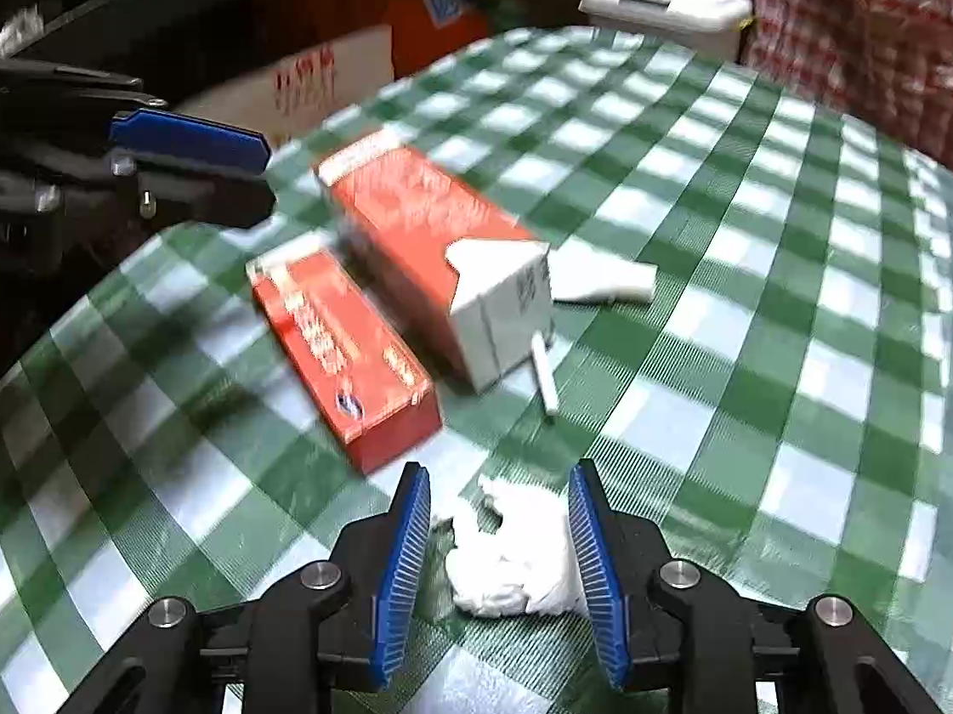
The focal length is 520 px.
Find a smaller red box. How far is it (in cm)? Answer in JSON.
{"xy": [345, 354], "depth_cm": 16.8}
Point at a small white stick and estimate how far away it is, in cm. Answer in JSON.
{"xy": [545, 377], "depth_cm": 17.6}
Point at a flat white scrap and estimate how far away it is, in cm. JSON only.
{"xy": [600, 283], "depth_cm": 21.3}
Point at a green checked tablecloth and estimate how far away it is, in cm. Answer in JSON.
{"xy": [794, 303], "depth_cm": 21.0}
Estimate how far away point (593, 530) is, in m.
0.09
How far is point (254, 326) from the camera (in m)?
0.21
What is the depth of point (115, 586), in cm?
13.6
